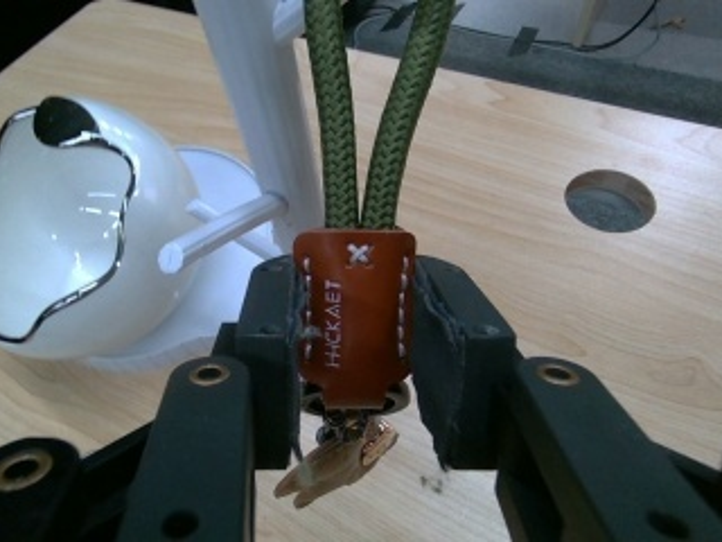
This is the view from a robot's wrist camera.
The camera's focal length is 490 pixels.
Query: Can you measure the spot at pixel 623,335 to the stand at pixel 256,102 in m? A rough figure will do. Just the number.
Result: 0.23
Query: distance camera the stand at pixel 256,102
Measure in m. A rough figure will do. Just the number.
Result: 0.12
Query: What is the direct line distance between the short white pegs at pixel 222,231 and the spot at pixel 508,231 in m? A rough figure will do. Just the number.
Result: 0.22
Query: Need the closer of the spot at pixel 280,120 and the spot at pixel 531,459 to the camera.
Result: spot at pixel 531,459
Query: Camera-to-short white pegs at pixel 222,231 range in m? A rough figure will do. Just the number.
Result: 0.12
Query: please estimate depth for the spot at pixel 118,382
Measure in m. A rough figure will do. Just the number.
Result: 0.27
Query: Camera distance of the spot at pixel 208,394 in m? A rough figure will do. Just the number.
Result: 0.06
